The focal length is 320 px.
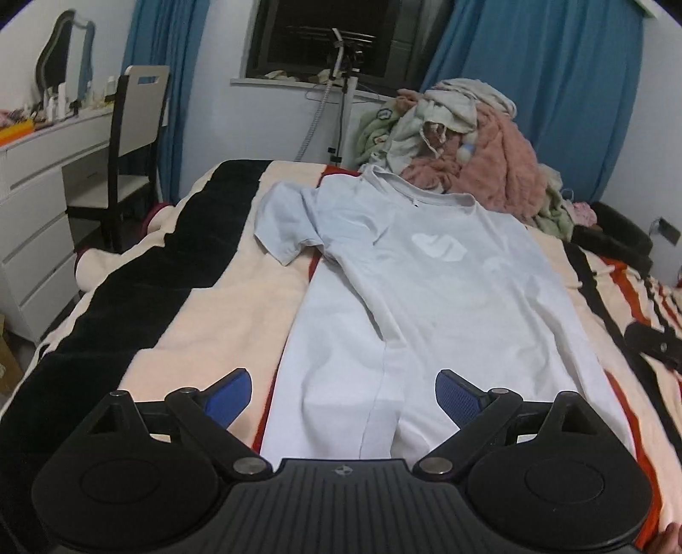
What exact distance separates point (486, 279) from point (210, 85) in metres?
1.754

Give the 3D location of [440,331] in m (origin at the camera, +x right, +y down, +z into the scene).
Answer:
(0.099, 0.035, 0.311)

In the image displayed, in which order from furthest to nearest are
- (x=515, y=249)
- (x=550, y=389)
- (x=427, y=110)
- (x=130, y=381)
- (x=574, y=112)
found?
(x=574, y=112), (x=427, y=110), (x=515, y=249), (x=550, y=389), (x=130, y=381)

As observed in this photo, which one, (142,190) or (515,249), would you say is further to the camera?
(142,190)

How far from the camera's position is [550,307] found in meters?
0.397

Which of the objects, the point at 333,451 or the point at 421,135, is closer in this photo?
the point at 333,451

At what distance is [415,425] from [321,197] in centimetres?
37.4

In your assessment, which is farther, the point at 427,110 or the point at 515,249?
the point at 427,110

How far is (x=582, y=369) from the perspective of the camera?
31.5 cm

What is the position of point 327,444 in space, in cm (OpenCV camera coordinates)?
(-1.0, 9.8, 19.5)

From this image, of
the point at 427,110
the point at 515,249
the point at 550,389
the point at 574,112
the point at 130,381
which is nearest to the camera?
the point at 130,381

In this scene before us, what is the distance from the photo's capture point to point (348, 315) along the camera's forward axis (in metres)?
0.303

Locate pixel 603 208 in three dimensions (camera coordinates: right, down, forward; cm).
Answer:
(166.7, -56.7, 146.3)

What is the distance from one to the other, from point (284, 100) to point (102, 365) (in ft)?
5.494

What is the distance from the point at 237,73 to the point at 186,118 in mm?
387

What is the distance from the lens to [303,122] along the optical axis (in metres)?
1.504

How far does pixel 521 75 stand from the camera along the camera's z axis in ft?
4.031

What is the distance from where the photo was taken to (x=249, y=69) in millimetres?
1368

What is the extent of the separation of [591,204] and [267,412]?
7.544 feet

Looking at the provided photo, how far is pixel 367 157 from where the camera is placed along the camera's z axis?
4.532 feet

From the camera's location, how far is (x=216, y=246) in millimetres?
337

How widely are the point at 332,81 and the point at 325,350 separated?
4.498 ft

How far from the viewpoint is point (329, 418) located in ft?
0.695
